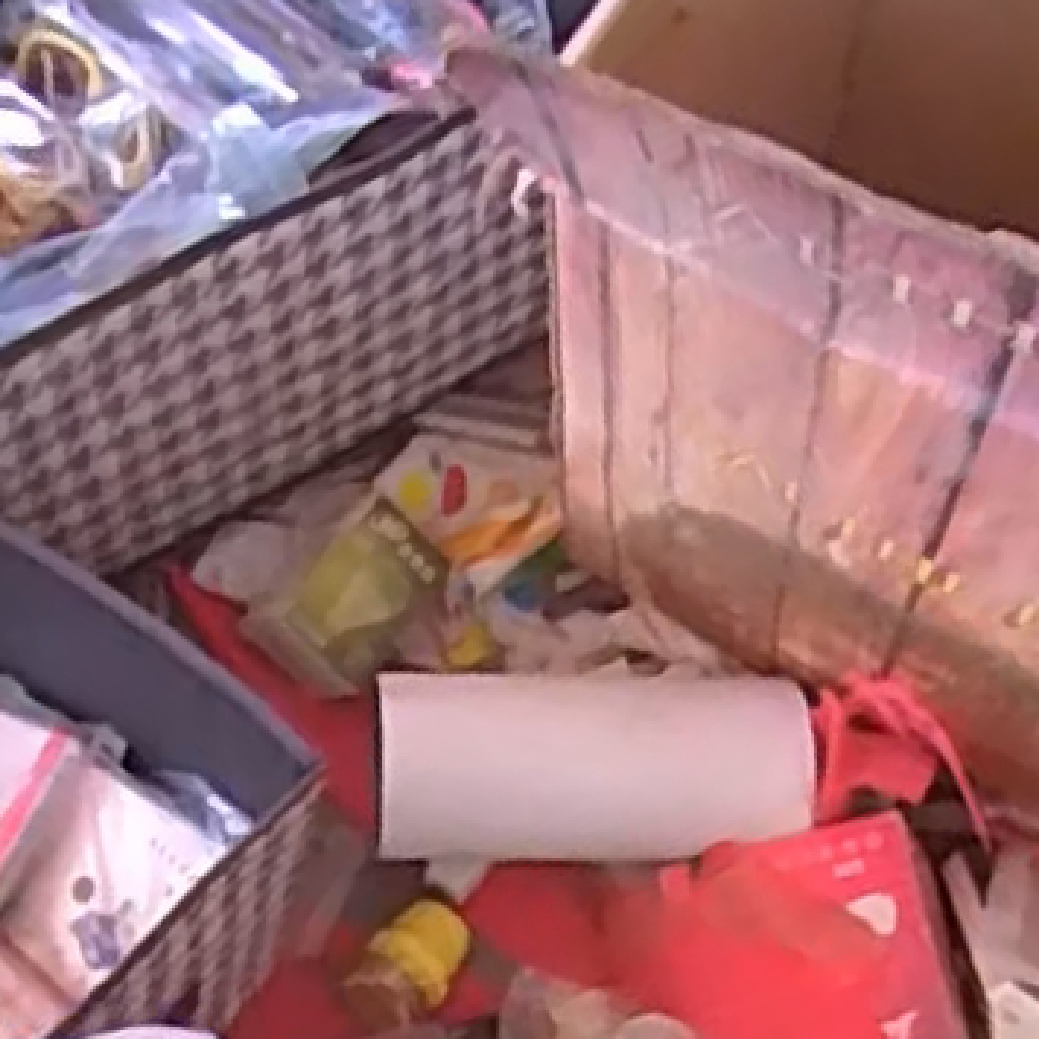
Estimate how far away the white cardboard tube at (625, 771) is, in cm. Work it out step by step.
Opposite edges: (379, 773), (818, 768)
Real size: about 18.3 cm
Size in pixels = sqrt((818 - 379)^2 + (773 - 768)^2) = 439 px
Focal length: about 1900 px
Distance from the camera = focal length * real size / size in pixels = 1900 * 18.3 / 439 = 79.2 cm
